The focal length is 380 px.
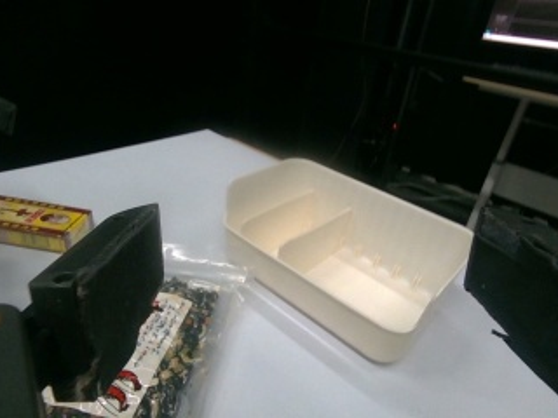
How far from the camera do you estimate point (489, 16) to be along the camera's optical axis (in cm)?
163.1

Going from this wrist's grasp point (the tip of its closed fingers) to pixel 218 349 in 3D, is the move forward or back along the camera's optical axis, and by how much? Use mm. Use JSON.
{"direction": "forward", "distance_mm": 211}

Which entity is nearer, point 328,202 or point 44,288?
point 44,288

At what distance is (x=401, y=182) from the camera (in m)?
2.21

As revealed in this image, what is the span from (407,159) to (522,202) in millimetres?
823

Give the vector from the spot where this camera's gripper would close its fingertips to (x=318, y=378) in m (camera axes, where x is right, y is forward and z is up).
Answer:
(0.024, 0.200, -0.133)

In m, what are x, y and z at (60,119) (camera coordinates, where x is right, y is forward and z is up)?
(-0.613, 1.048, 0.252)

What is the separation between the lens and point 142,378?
0.857ft

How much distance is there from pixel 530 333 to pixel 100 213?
0.49 metres

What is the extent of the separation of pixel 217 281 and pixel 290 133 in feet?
4.69

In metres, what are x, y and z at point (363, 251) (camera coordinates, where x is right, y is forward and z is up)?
(0.101, 0.452, -0.051)

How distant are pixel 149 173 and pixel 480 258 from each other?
1.875 feet

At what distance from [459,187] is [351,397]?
85.12 inches

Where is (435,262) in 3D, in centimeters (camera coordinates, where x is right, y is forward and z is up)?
(16.4, 40.0, -5.6)

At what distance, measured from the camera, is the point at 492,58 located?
1688 mm

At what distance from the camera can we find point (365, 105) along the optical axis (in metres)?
1.59

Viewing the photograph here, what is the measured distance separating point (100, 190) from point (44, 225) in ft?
0.44

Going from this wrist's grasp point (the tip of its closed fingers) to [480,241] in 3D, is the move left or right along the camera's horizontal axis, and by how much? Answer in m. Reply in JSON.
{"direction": "right", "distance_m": 0.039}

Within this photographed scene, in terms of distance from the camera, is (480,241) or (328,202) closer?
(480,241)

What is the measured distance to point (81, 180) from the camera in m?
0.55

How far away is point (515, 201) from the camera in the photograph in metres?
1.60

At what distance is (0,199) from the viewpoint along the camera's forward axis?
439 mm

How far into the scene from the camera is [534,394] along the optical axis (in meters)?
0.32

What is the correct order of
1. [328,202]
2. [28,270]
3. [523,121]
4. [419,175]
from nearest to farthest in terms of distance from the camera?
1. [28,270]
2. [328,202]
3. [523,121]
4. [419,175]

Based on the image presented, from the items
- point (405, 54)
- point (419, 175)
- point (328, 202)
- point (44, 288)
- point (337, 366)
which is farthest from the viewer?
point (419, 175)

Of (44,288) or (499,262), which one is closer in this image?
(44,288)

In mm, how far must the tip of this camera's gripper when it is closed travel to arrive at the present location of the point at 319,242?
309
